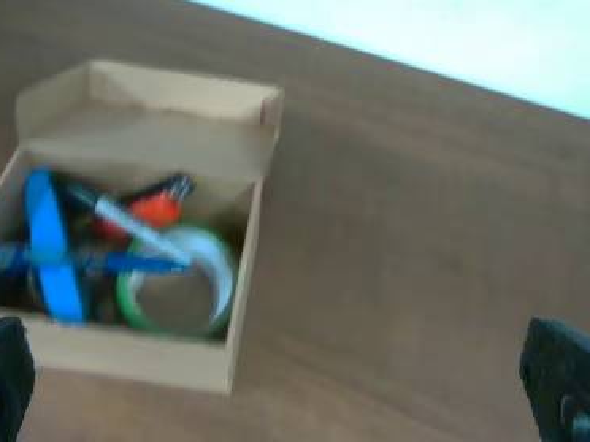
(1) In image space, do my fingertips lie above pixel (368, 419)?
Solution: yes
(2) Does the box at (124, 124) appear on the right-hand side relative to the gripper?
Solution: no
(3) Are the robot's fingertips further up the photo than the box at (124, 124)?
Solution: no
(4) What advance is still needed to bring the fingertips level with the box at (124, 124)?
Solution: roughly 36.5 cm
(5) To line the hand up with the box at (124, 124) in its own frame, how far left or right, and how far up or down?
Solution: left: 14.5 cm, down: 9.8 cm
